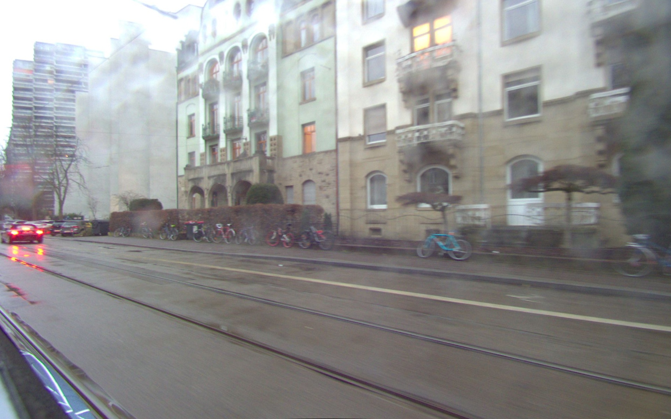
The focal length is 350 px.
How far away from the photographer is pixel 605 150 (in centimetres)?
1238

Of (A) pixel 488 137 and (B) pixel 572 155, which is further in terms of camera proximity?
(A) pixel 488 137

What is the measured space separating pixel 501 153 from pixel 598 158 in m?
3.53

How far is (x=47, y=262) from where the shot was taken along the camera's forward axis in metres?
12.5

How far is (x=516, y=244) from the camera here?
38.4 feet

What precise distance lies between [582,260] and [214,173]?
2320cm

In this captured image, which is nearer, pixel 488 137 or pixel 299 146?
pixel 488 137

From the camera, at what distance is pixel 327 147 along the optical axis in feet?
71.0

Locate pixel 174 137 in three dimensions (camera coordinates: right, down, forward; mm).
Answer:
(-17557, -7765, 39317)

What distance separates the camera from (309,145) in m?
24.7

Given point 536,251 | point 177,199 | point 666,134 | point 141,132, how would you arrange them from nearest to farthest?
point 666,134 → point 536,251 → point 177,199 → point 141,132

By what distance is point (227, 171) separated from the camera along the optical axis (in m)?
25.0

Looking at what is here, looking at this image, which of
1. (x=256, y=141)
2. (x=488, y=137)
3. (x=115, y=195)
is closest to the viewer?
(x=488, y=137)

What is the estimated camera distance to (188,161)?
32.8 meters

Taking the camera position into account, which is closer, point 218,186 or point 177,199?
point 218,186

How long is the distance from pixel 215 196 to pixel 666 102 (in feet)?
90.1

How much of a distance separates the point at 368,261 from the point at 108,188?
5568cm

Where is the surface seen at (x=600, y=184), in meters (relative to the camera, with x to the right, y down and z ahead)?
(8.56, -0.72, 11.04)

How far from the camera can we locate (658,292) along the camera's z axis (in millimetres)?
6417

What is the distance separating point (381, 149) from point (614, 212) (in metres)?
10.5

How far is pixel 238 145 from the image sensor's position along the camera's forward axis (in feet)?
95.0

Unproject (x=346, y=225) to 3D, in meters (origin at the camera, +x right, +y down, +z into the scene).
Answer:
(0.95, 0.96, 20.40)

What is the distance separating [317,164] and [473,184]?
9.78 metres
